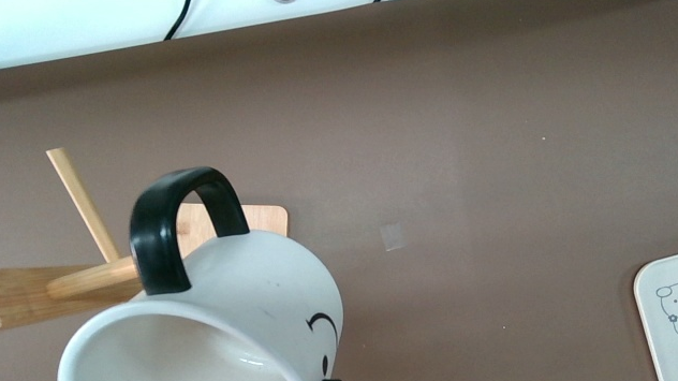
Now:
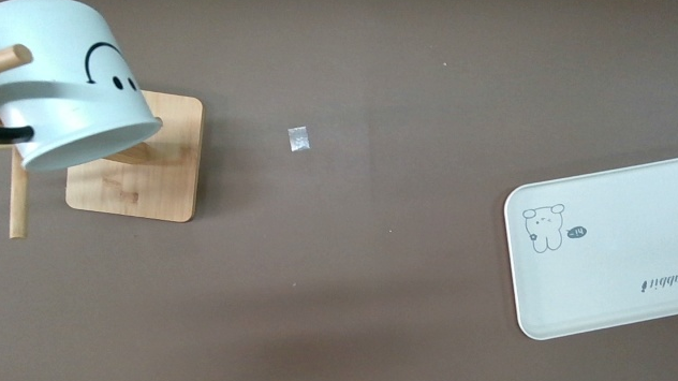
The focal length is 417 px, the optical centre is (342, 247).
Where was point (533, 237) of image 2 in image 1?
[673, 318]
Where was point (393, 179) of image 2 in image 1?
[500, 269]
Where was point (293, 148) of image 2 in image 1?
[387, 248]
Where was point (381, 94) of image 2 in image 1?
[477, 179]
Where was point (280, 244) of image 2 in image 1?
[382, 353]
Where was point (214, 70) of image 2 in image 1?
[296, 174]
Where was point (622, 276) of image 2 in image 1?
out of view
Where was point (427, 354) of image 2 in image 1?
out of view
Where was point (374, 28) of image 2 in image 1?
[462, 110]
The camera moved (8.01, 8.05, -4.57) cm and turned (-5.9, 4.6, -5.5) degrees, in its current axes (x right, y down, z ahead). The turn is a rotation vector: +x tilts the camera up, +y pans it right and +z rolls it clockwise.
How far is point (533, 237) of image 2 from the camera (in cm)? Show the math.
In image 1: (673, 318)
Lens distortion: small
With the camera's turn undone = (673, 318) rotated by (5.9, -4.6, 5.5) degrees = (612, 299)
Shift in x = 612 − 533 = 79 px
Pixels from centre = 612 − 342 = 270 px
Depth = (focal length × move right − pixels from centre × move ahead) ÷ shift = (417 × 8.01 − 270 × (-4.57)) ÷ 79 = (3340.17 − (-1233.9)) ÷ 79 = 4574.07 ÷ 79 = 57.9 cm
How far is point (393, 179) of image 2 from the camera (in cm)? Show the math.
In image 1: (500, 269)
Lens distortion: small
With the camera's turn undone = (500, 269) rotated by (5.9, -4.6, 5.5) degrees = (462, 239)
Shift in x = 462 − 393 = 69 px
Pixels from centre = 462 − 342 = 120 px
Depth = (focal length × move right − pixels from centre × move ahead) ÷ shift = (417 × 8.01 − 120 × (-4.57)) ÷ 69 = (3340.17 − (-548.4)) ÷ 69 = 3888.57 ÷ 69 = 56.4 cm
